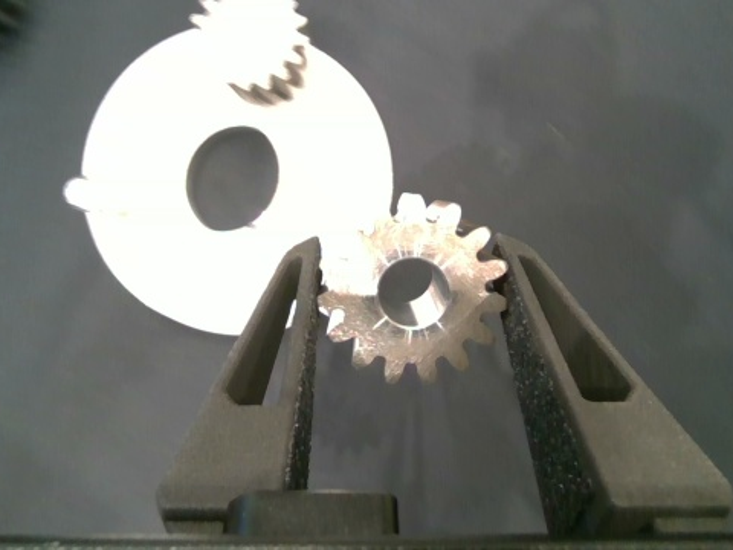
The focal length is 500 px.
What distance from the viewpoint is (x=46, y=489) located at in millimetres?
235

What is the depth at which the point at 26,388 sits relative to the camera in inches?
9.33

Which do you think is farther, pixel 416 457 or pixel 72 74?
pixel 72 74

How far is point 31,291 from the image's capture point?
238 mm

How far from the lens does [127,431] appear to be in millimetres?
231

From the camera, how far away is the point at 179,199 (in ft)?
0.74

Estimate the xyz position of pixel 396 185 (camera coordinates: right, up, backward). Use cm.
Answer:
(1.3, 4.0, -22.1)

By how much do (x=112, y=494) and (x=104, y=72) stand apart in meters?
0.20

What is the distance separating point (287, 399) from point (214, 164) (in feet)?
0.59

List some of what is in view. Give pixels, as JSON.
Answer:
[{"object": "smaller gear", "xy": [406, 298]}]

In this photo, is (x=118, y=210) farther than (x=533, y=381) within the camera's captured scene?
Yes

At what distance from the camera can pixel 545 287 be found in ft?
0.34

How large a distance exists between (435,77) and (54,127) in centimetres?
18.5

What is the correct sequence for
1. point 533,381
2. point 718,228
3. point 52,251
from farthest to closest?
1. point 52,251
2. point 718,228
3. point 533,381

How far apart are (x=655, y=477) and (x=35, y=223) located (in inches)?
10.60

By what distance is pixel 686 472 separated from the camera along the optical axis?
0.07m

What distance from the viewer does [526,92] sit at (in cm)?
21.7

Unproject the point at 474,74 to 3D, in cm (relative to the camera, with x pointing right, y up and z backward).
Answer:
(4.7, 8.9, -21.9)
